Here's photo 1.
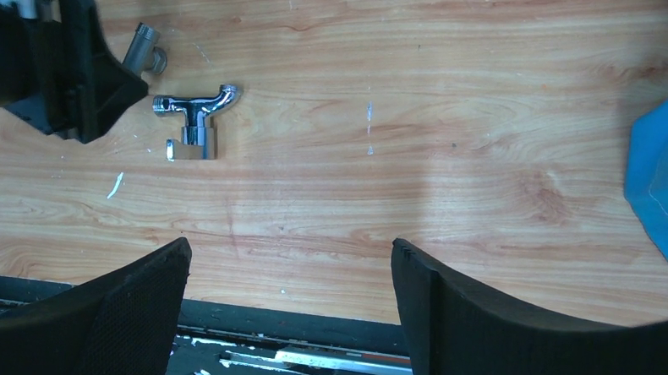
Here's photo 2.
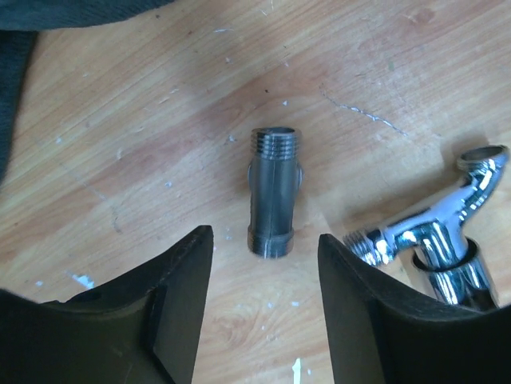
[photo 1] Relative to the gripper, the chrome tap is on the left.
